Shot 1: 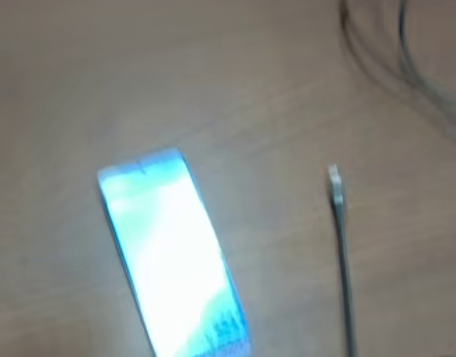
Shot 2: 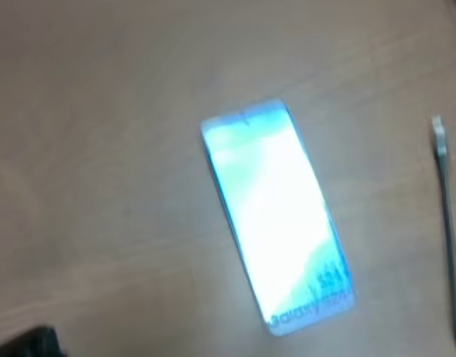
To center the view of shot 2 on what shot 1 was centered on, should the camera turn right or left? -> right
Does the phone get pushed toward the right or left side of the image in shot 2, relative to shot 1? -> right
